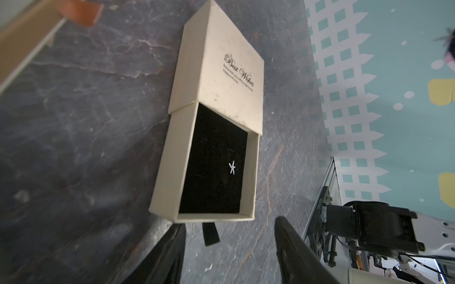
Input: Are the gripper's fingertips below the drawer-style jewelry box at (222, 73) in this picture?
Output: Yes.
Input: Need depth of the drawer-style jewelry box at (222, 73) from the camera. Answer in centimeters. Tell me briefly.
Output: Somewhere near 12.0 cm.
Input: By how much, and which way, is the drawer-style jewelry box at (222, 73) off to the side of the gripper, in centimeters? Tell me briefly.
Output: Just about 0.5 cm to the left.
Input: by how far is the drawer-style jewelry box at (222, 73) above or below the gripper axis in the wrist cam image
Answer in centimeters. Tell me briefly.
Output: Move 7.4 cm up.
